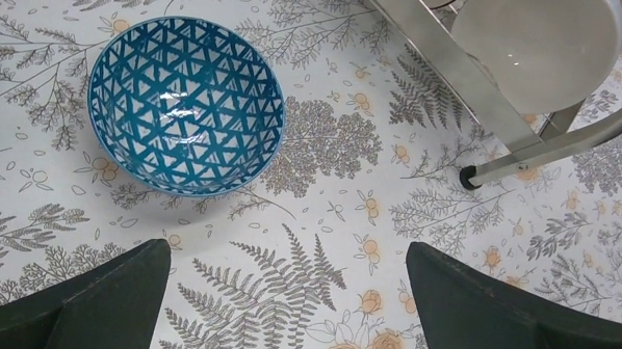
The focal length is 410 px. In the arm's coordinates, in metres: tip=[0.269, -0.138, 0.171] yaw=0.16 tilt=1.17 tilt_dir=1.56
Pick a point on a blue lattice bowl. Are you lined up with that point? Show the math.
Blue lattice bowl: at (187, 99)
Spot straight below the gripper: (208, 278)
Gap right in the picture ≈ -0.026 m
Gap up in the picture ≈ 0.126 m
Picture right, in the arm's axes = (cos(yaw), sin(yaw)) = (cos(0.16), sin(0.16)) = (0.987, 0.159)
Picture up, in the arm's axes = (-sin(yaw), cos(yaw)) = (-0.159, 0.987)
Move = gap right × picture right + gap up × picture up = -0.026 × (0.987, 0.159) + 0.126 × (-0.159, 0.987) = (-0.046, 0.120) m
New position = tip + move = (0.269, -0.138) + (-0.046, 0.120) = (0.223, -0.018) m
Distance to move = √((-0.046)² + 0.120²) = 0.129 m
Lined up (within 0.02 m)? 0.129 ≥ 0.02, so no
